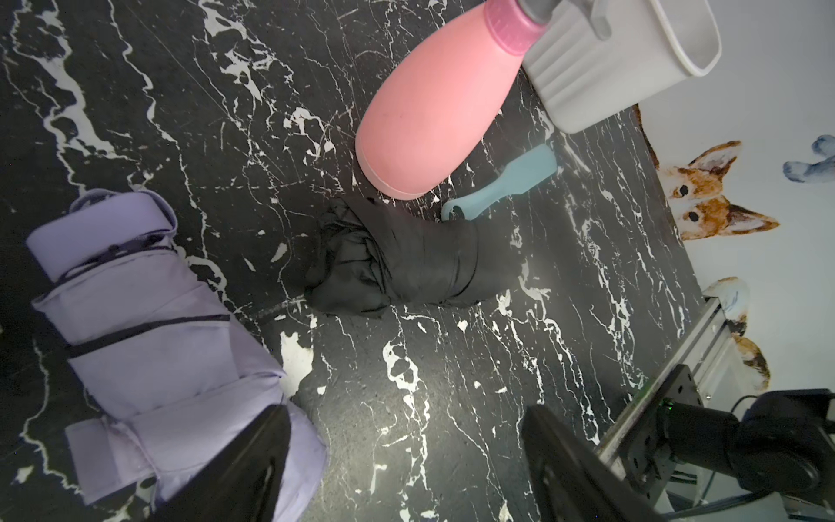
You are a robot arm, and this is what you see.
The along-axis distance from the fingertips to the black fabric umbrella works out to 0.10m.
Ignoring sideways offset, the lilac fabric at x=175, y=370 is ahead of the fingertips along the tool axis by 0.03m.
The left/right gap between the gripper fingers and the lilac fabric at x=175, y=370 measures 0.10m to the left.
